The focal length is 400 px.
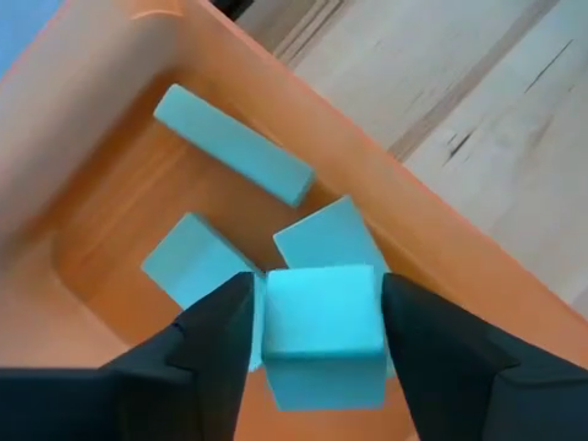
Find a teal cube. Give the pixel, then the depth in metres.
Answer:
(321, 325), 0.097 metres

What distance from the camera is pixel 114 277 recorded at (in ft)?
0.560

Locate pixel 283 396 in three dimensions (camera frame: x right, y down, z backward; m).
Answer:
(-0.003, 0.046, -0.102)

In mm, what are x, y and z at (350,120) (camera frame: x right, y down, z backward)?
(24, -42, -168)

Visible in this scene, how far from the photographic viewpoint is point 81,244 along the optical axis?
0.171 m

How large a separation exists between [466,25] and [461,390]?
6.09 inches

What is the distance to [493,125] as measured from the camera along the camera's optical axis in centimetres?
16.5

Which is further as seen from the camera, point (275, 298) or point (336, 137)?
point (336, 137)

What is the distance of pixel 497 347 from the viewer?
6.7cm

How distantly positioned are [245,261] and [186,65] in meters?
0.081

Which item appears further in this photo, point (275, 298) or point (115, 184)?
point (115, 184)

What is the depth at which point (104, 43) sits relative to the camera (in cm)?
12.3

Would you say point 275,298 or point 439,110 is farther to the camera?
point 439,110

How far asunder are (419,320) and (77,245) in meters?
0.150

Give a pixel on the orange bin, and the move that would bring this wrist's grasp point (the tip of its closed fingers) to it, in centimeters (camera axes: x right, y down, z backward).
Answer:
(41, 159), offset (-9.9, -4.2, -2.9)

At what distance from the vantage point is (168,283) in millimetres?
154

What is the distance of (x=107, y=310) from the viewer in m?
0.170

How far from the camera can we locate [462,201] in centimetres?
16.5
